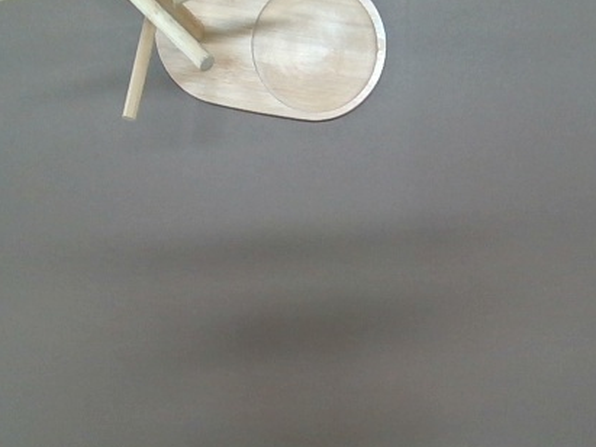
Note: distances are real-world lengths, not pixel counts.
What's the as-the-crow-flies distance from the spot at pixel [503, 230] to the spot at pixel [324, 203]? -> About 189 mm
Would the spot at pixel [503, 230] be more than 990 mm from the camera in this shot? (Y/N) -> N
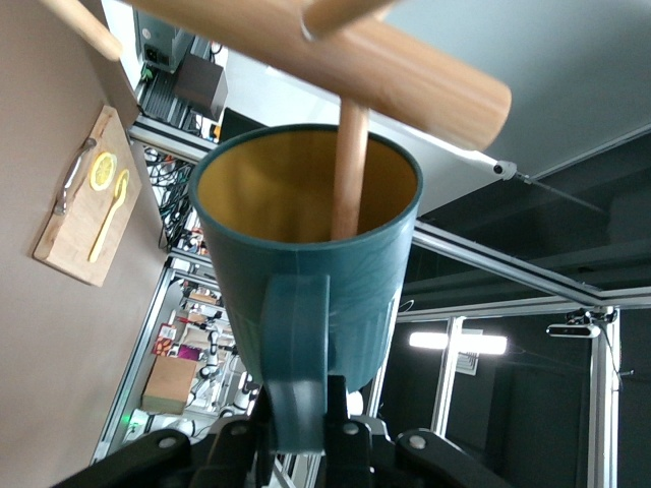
What's the as-the-crow-flies distance from the post seen at [346, 51] to the spot at pixel [445, 240]? -> About 811 mm
Would the spot at pixel [404, 80] be more than 59 mm from the camera in this shot? (Y/N) -> Y
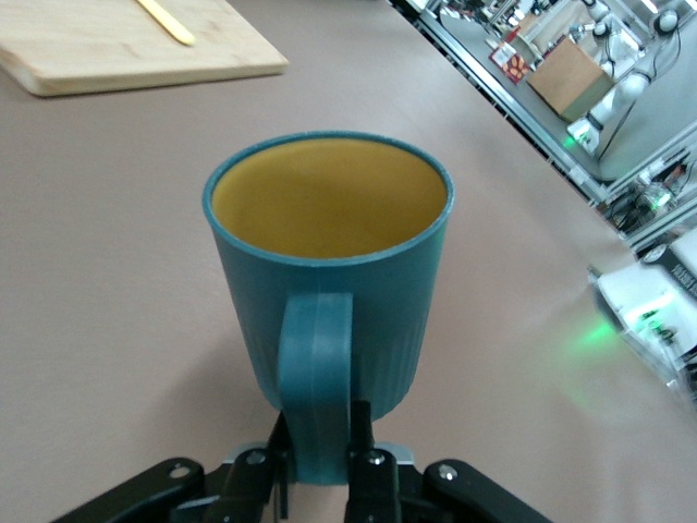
What's the as-the-crow-flies distance from the cup seen at [328, 263] to the spot at pixel [264, 62]? -> About 477 mm
Would the spot at pixel [264, 62] be more than 800 mm from the camera in this shot? (Y/N) -> N
